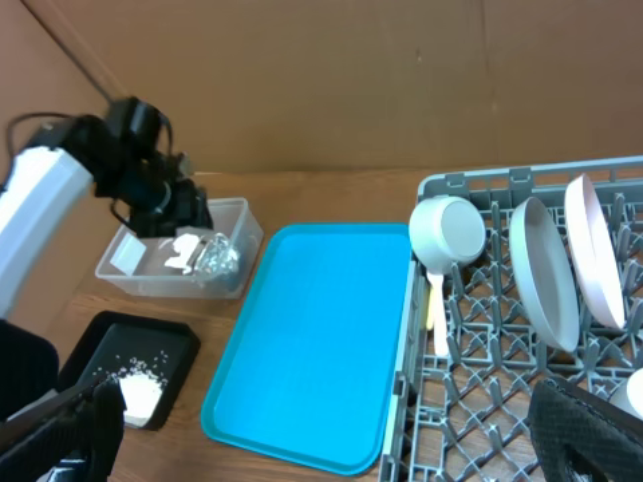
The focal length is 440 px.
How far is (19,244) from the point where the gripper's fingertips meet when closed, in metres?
0.441

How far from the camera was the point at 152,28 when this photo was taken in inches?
32.09

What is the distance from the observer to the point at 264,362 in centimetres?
72.3

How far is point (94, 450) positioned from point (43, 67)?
112.0 cm

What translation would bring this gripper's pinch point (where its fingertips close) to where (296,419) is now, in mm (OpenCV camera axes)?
(-37, 230, 548)

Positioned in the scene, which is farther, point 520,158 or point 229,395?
point 520,158

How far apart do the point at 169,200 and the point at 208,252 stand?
25.7cm

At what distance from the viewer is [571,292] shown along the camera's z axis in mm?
554

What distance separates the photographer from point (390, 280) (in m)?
0.728

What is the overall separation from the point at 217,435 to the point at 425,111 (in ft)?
2.069

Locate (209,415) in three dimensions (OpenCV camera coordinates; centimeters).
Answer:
(-17.9, 28.0, 69.6)

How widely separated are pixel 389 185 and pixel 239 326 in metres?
0.395

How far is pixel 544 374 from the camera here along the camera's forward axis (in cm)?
54.2

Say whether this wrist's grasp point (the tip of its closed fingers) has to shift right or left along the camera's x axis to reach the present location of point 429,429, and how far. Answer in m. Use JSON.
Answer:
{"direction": "right", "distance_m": 0.139}

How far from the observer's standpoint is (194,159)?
1.126 meters

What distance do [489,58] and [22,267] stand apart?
0.650 metres

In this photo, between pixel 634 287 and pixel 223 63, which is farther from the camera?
pixel 223 63

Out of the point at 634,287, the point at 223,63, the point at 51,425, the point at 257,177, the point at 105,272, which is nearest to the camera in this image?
the point at 51,425

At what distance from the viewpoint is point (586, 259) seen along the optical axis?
452 millimetres

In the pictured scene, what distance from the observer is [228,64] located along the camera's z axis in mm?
820

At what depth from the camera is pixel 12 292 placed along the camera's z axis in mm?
414

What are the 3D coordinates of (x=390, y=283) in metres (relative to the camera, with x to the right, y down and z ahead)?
(0.115, 0.070, 0.724)

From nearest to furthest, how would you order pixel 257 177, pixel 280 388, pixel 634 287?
pixel 634 287 → pixel 280 388 → pixel 257 177

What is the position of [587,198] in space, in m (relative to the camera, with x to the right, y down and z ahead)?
(0.322, -0.051, 0.518)

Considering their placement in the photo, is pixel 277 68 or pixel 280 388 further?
pixel 277 68

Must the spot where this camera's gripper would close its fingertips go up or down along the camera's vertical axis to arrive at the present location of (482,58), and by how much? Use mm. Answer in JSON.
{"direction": "up", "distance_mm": 305}

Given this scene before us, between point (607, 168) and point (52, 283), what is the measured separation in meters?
1.109
